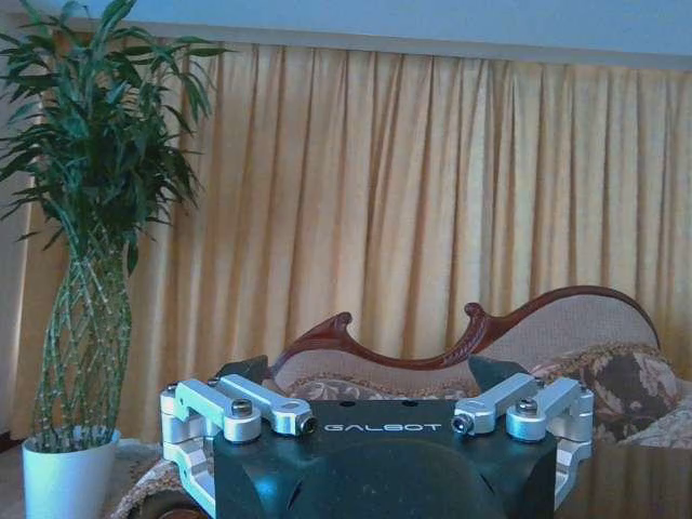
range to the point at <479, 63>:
2426 mm
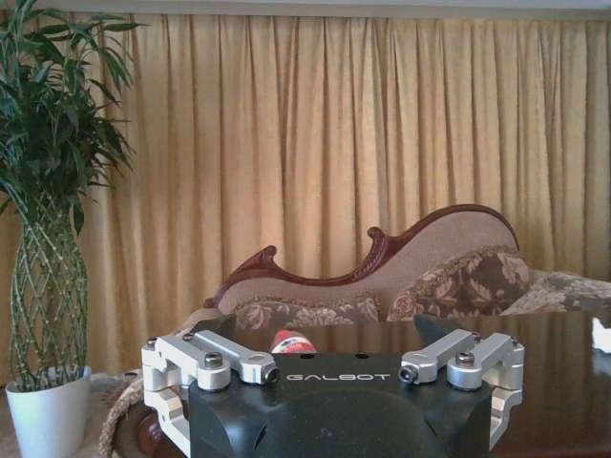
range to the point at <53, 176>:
1667 mm
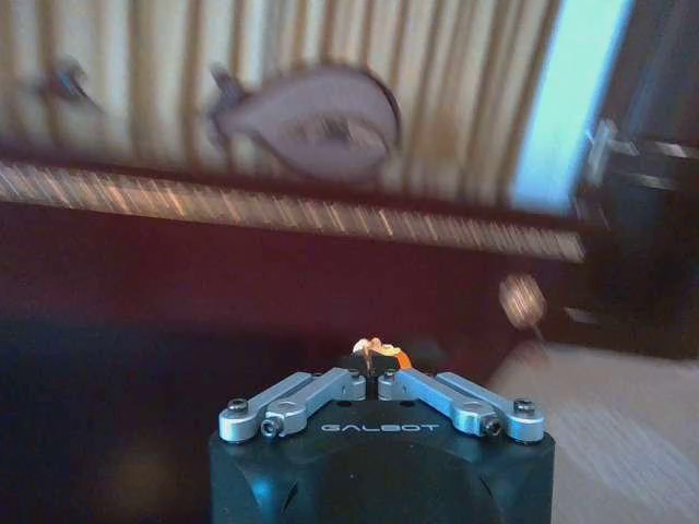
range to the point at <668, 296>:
1939 mm
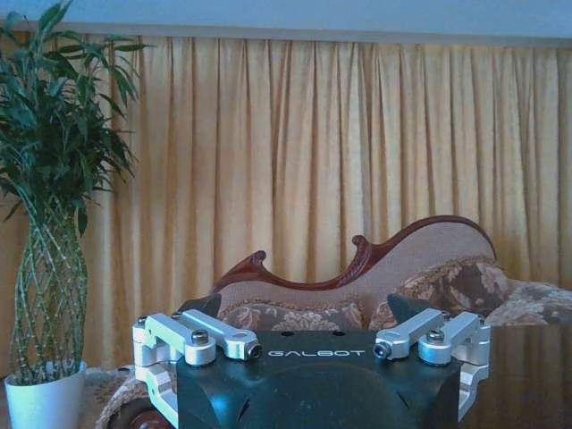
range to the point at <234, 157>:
2479 mm
